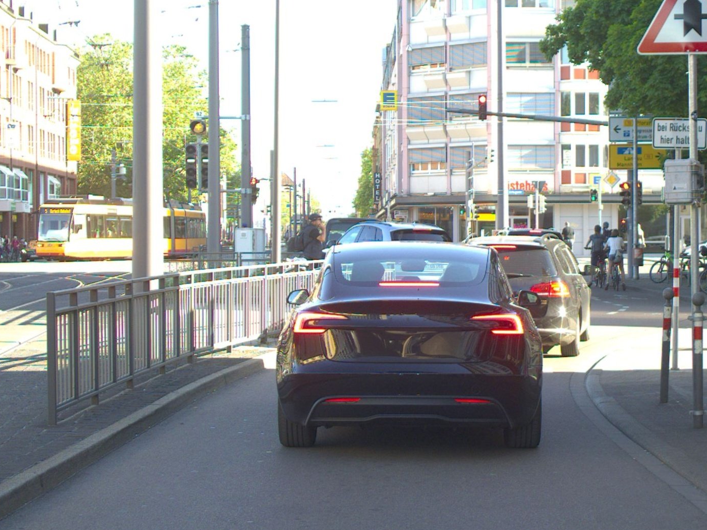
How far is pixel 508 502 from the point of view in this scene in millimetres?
9951

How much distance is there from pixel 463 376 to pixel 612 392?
5246 mm

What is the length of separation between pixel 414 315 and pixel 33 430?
9.88ft

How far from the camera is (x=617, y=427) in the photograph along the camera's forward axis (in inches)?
534

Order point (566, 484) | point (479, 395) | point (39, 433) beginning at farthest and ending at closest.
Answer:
point (39, 433)
point (479, 395)
point (566, 484)

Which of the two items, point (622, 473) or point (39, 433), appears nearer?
point (622, 473)

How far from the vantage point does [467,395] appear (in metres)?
11.3

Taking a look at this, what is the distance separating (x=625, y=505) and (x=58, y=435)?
420 cm

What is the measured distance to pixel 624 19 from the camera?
43.9m

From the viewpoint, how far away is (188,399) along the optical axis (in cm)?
1466

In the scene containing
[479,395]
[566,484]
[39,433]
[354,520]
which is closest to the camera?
[354,520]

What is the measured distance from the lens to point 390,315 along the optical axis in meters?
11.2

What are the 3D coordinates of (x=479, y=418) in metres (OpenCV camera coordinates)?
(0.82, 0.99, 11.28)

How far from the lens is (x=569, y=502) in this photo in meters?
9.90

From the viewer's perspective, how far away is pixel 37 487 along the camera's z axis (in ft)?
32.0

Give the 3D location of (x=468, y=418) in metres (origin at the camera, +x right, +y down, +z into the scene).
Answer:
(0.74, 0.99, 11.27)

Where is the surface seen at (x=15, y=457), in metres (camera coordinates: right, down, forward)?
(-2.11, 1.19, 10.93)

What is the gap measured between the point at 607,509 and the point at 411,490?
1.34 metres

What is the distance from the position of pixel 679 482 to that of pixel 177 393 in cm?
554

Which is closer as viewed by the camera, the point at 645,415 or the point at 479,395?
the point at 479,395

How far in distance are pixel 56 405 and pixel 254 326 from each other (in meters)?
5.93

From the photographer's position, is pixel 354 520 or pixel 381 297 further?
pixel 381 297

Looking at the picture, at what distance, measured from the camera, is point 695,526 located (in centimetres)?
910
